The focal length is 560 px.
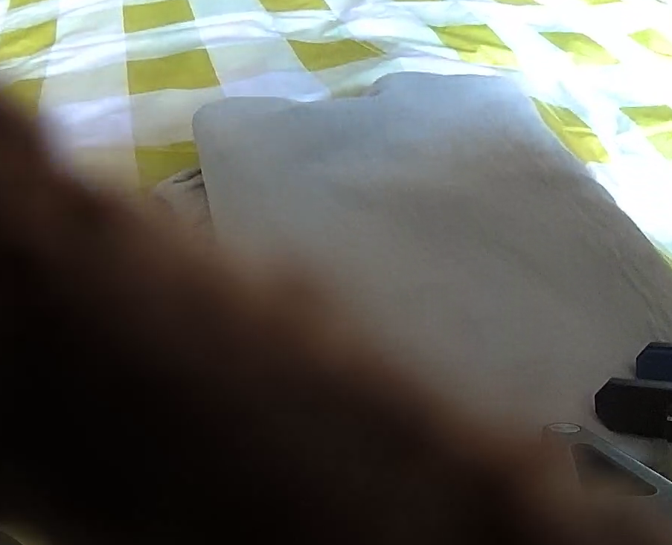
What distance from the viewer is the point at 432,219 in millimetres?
214

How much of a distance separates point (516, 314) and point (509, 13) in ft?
1.182

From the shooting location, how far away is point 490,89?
29.0 cm

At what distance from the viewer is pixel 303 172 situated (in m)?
0.209

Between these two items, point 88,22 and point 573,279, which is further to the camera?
point 88,22

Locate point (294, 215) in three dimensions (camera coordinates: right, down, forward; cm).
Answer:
(-1.4, -2.0, 19.1)

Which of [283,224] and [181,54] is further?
[181,54]

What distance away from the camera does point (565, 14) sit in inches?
18.03

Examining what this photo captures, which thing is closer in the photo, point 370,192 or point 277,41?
point 370,192

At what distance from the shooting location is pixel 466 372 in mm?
163

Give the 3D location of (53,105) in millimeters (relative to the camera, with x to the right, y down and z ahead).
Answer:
(-164, -99, 286)

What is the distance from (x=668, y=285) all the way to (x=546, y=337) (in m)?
0.082

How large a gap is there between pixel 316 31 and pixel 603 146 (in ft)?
0.706

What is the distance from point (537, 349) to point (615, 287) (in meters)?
0.057

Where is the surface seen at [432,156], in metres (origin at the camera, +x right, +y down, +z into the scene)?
(0.044, -0.051, 0.241)

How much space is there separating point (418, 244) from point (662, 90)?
33.2 cm

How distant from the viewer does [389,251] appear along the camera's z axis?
19.1 cm

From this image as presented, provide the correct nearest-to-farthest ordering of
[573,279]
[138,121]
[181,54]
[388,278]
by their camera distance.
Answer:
[388,278] → [573,279] → [138,121] → [181,54]

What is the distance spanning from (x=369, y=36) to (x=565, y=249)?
0.231 meters

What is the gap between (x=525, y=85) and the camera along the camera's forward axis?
349mm

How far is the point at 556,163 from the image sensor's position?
0.259 metres

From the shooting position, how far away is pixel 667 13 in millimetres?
504

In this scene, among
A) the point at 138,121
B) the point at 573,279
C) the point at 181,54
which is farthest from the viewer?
the point at 181,54
